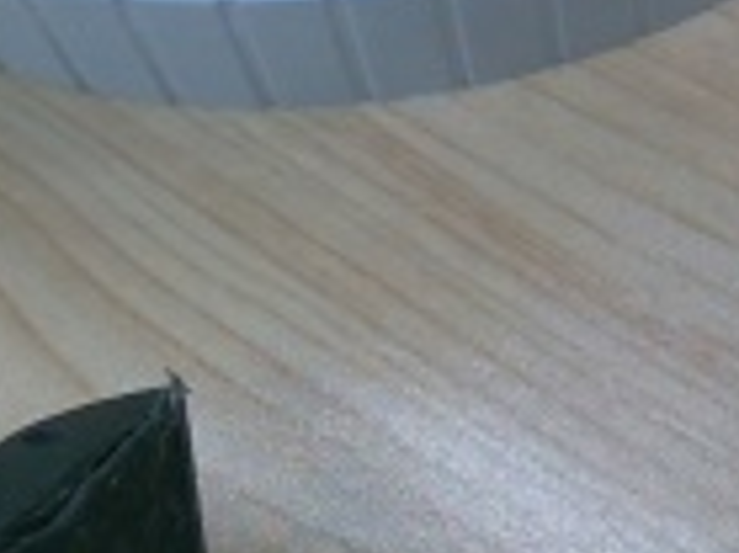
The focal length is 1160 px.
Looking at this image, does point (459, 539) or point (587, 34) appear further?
point (587, 34)

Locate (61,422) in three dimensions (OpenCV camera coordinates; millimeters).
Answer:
(-19, 10, 82)

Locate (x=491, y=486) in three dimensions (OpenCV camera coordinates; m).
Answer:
(0.011, 0.018, 0.101)

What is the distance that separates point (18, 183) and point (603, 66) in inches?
2.39

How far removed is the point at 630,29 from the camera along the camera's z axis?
121 millimetres

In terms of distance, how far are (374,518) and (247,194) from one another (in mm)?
38

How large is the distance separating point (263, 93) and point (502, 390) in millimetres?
42

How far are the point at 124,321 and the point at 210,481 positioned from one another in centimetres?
1.9

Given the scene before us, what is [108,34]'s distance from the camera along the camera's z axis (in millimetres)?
125

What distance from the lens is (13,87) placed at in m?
0.14

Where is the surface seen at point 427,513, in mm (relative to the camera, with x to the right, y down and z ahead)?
(5, 20, 101)

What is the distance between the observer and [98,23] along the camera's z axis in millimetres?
124

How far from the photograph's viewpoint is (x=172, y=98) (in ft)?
0.43

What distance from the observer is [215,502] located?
106 mm

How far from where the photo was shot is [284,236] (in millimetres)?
119

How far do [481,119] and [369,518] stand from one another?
0.04 meters

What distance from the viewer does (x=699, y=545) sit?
0.307 feet

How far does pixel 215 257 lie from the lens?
12.0cm

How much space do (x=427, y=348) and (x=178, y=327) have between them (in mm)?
24
